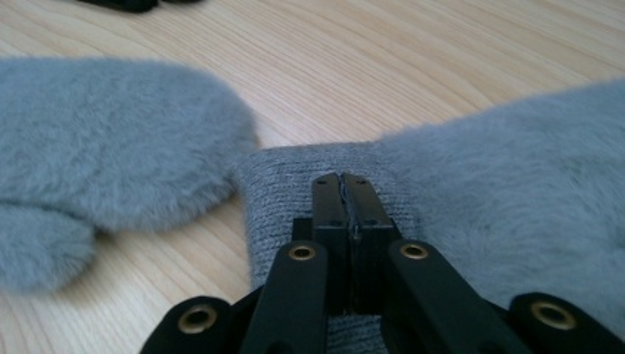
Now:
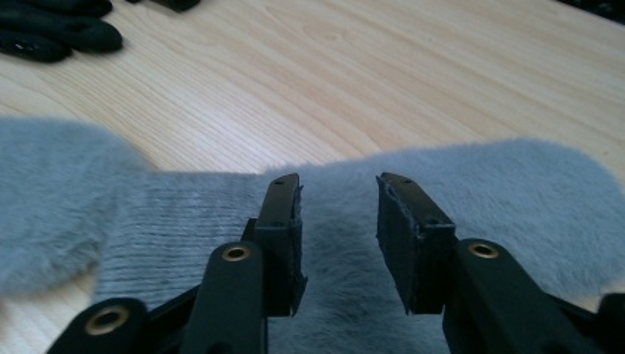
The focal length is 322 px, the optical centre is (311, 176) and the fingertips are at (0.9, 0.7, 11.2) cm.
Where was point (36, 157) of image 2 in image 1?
[157, 97]
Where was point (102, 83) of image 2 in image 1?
[190, 31]
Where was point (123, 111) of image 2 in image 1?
[214, 57]
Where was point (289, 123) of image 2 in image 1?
[385, 69]
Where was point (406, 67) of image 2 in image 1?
[502, 12]
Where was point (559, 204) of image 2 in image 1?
out of view
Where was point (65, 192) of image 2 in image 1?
[187, 133]
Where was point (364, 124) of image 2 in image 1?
[463, 71]
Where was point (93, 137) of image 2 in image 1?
[206, 81]
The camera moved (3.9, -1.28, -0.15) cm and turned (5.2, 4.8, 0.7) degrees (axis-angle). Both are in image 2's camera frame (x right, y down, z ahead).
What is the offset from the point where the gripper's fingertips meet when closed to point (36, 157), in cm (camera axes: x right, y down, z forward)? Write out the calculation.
In image 1: (157, 97)
Lens distortion: small
Without the rotation = (157, 97) rotated by (-5.2, -4.8, -0.7) degrees = (125, 127)
Disparity in x = 125 - 36 = 89 px
Pixels from centre = 125 - 311 = -186 px
Depth = (focal length * move right - pixels from centre * move ahead) / disparity = (322 * 3.9 - (-186) * (-0.15)) / 89 = (1255.8 - 27.9) / 89 = 1227.9 / 89 = 13.8 cm
Right of the camera: about -12.0 cm
Down from the camera: about -0.9 cm
Offset = (right, down, depth) - fingertips = (-12.0, -0.9, 13.8) - (0.9, 0.7, 11.2) = (-12.9, -1.6, 2.6) cm
If I closed now, would that point be between the fingertips? no
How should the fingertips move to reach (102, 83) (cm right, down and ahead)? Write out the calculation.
In image 1: (190, 31)
Lens distortion: small
Without the rotation = (190, 31) rotated by (-5.2, -4.8, -0.7) degrees = (162, 62)
Disparity in x = 162 - 102 = 60 px
Pixels from centre = 162 - 311 = -149 px
Depth = (focal length * move right - pixels from centre * move ahead) / disparity = (322 * 3.9 - (-149) * (-0.15)) / 60 = (1255.8 - 22.35) / 60 = 1233.45 / 60 = 20.6 cm
Right of the camera: about -13.5 cm
Down from the camera: about -6.1 cm
Offset = (right, down, depth) - fingertips = (-13.5, -6.1, 20.6) - (0.9, 0.7, 11.2) = (-14.4, -6.8, 9.4) cm
If I closed now, would that point be between the fingertips? no
